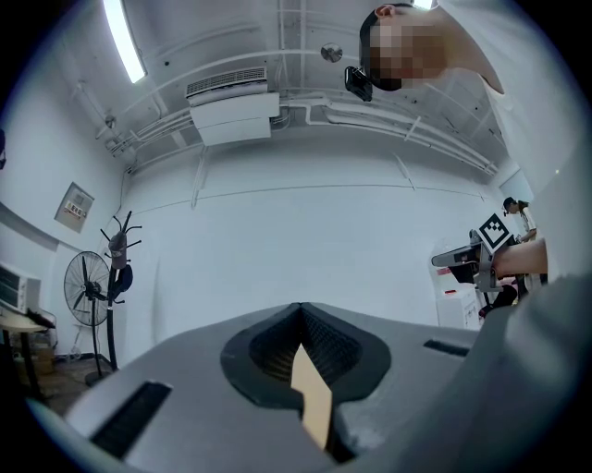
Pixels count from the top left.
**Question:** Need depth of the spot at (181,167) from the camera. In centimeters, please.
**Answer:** Estimated at 157.2 centimeters.

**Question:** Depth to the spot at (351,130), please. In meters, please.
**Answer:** About 1.924 meters from the camera.

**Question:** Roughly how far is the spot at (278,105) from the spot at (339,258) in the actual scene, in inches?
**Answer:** They're about 65.2 inches apart.

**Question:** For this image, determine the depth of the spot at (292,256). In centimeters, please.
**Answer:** Maybe 111.7 centimeters.

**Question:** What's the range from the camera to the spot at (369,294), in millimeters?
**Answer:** Around 1001 millimeters.

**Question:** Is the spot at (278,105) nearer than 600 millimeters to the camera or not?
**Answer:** no

